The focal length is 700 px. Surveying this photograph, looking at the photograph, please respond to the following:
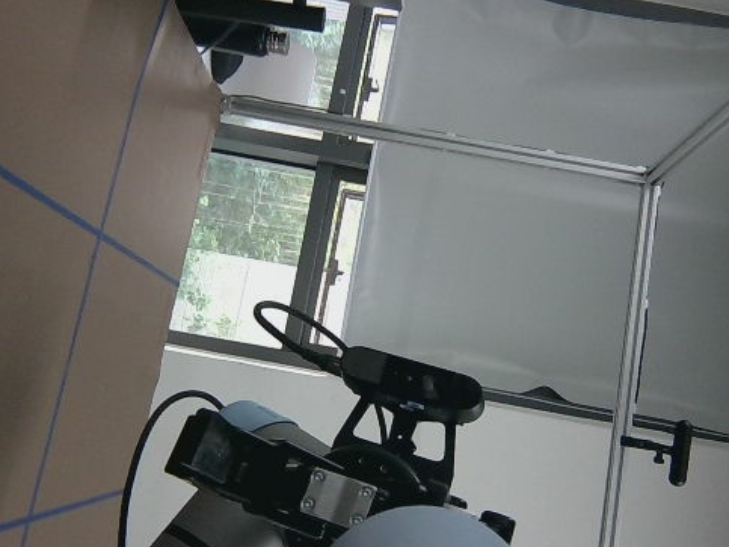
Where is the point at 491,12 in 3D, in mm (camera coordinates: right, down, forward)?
(539, -1106, 2989)

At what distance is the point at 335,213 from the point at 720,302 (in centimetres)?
161.7

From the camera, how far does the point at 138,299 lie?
1.229 metres

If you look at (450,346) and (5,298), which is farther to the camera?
(450,346)

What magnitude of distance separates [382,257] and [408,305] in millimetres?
219

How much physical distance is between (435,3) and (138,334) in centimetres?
225.4

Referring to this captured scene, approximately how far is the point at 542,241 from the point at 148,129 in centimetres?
195.5

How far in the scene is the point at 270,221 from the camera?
300.8cm

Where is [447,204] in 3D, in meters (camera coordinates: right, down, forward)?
(0.335, -0.276, 2.816)

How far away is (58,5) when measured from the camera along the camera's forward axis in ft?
2.694

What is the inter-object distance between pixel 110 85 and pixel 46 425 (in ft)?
1.551

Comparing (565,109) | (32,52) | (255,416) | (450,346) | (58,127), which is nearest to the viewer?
(255,416)

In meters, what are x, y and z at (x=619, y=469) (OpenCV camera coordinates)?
(0.466, 0.357, 1.251)

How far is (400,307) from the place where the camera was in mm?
2762

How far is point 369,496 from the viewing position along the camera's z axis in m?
0.309

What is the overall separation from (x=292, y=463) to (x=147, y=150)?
944 mm

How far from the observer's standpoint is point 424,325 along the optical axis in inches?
108.22

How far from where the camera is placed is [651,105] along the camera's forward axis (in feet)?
9.588

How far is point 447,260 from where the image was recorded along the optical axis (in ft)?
9.131

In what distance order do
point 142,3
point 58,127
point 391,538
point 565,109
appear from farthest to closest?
point 565,109 > point 142,3 > point 58,127 > point 391,538

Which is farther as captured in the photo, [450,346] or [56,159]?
[450,346]

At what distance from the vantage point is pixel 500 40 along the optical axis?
2.974m

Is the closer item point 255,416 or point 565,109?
point 255,416
